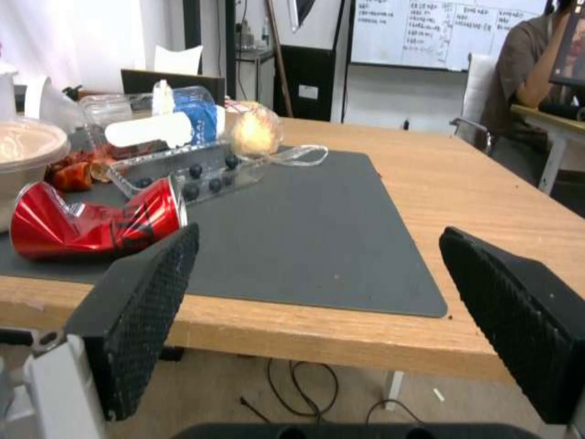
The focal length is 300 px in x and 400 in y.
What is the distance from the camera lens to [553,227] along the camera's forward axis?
0.383 metres

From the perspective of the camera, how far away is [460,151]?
2.183ft

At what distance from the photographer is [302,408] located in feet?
3.325

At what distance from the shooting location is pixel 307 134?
68.7 centimetres

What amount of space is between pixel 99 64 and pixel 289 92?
206.5 centimetres

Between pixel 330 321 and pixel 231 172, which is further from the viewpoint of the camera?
pixel 231 172

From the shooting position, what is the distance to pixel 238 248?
0.971 feet

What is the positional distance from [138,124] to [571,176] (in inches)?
59.79

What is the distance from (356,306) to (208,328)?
4.61 inches

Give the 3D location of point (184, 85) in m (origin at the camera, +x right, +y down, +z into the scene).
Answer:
(-0.253, -0.241, 0.685)

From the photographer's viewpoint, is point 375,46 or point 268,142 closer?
point 268,142

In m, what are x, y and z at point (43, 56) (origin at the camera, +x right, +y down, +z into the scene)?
(-0.665, -0.333, 0.776)

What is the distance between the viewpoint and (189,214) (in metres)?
0.340

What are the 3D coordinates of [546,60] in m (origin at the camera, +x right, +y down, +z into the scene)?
(1.073, -0.518, 1.238)

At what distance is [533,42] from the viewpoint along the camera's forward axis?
132.6 centimetres

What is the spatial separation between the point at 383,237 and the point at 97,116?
0.431 meters

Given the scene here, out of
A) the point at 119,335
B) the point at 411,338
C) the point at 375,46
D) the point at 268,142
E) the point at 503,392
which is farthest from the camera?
the point at 375,46

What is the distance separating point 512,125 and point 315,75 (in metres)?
1.608

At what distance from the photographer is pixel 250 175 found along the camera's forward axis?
1.387ft

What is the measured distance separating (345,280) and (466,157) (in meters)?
0.508

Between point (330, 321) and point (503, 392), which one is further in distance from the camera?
point (503, 392)

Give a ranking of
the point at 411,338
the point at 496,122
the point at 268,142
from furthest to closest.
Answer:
the point at 496,122, the point at 268,142, the point at 411,338

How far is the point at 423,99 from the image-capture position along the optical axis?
8.854 feet
